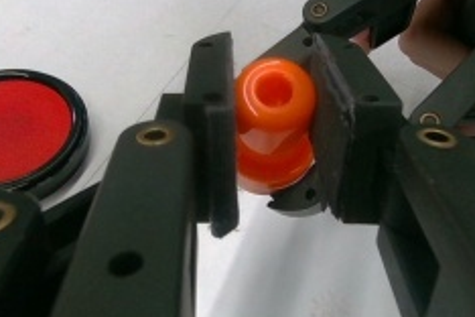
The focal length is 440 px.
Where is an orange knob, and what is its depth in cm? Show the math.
Pixel: (275, 92)
Endpoints: (276, 59), (276, 189)
Size in pixels = 189 − 59 = 130 px
True size ≈ 3.1 cm
Depth = focal length × true size ÷ size in pixels = 440 × 3.1 ÷ 130 = 10.5 cm
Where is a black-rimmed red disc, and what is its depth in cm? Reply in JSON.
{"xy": [1, 139], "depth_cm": 18.4}
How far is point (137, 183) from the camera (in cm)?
6.3
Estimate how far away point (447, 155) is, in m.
0.068
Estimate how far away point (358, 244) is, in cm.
19.2
